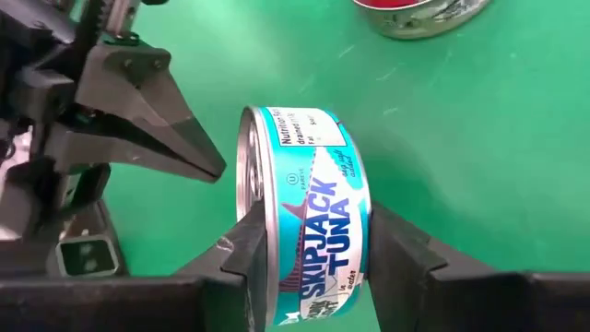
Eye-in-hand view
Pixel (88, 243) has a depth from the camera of 11.0 in.
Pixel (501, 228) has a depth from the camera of 5.2 in.
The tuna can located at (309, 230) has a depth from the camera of 3.5 in.
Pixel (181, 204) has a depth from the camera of 10.1 in.
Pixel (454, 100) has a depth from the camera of 5.9 in.
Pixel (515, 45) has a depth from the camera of 5.5 in.
